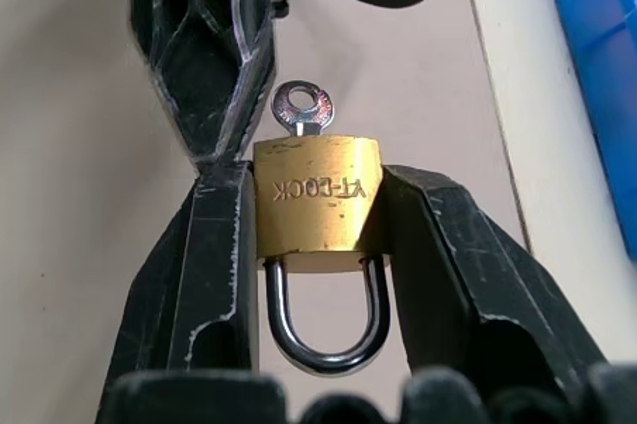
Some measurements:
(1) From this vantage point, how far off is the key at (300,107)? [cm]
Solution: 11.8 centimetres
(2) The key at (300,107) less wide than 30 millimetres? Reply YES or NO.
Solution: YES
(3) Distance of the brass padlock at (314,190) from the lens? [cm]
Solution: 10.0 centimetres
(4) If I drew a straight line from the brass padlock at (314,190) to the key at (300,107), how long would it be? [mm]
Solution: 24 millimetres
